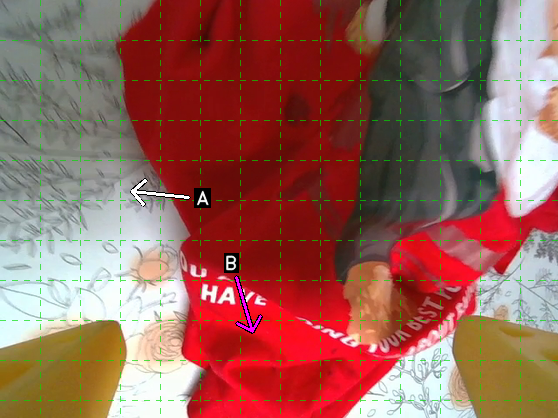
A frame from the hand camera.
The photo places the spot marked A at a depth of 6.0 inches.
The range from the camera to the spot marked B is 5.7 inches.
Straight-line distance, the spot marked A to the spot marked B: 3.2 inches.
